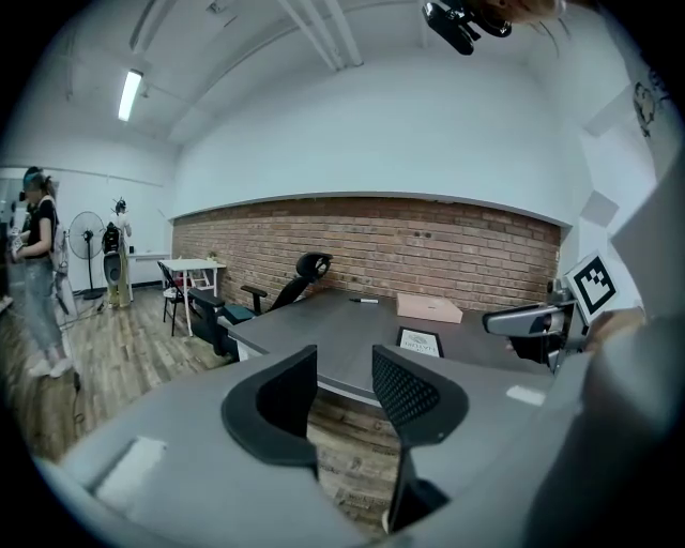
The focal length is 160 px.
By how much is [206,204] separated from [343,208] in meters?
1.767

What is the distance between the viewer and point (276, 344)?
1.376 feet

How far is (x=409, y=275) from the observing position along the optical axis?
3.272 feet

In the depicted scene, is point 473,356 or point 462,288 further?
point 462,288

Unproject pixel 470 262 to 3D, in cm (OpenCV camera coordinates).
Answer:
(78.1, -5.2, 86.4)

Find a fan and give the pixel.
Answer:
(85,241)

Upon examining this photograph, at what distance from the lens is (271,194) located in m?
1.157

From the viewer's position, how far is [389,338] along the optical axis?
518mm

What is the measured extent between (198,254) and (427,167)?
2839mm

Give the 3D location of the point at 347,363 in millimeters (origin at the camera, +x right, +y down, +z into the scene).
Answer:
(5, 235, 378)

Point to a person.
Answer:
(37, 269)

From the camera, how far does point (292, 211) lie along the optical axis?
1248 millimetres

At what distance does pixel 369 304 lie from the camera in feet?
2.885

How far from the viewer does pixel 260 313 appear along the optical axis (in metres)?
1.308

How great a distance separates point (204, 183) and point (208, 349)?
6.462 feet

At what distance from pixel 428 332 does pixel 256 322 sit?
63.7cm

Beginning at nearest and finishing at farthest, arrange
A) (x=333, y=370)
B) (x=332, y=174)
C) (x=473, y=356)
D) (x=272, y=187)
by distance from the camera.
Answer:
(x=333, y=370) < (x=473, y=356) < (x=332, y=174) < (x=272, y=187)

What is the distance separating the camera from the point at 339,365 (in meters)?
0.367

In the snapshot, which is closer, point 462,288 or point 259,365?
point 259,365
